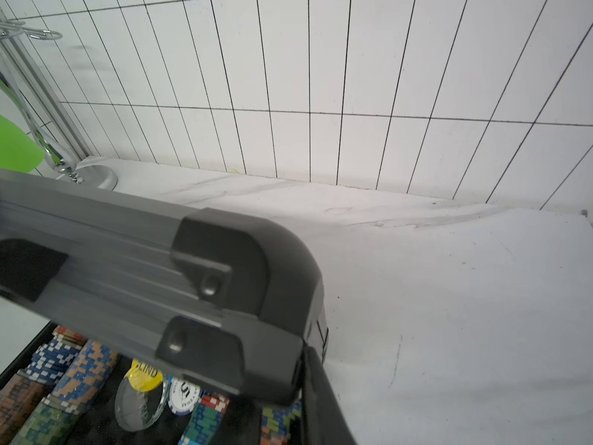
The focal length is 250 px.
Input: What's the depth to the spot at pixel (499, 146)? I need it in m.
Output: Approximately 0.401 metres.
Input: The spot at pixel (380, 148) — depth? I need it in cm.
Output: 45.3 centimetres, roughly.
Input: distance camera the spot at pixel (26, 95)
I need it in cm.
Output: Maybe 55.4 centimetres.
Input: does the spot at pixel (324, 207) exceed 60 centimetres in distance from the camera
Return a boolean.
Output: False
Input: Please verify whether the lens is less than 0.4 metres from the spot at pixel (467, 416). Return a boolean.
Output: True
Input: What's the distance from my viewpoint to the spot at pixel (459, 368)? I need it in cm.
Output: Its depth is about 29.0 centimetres.
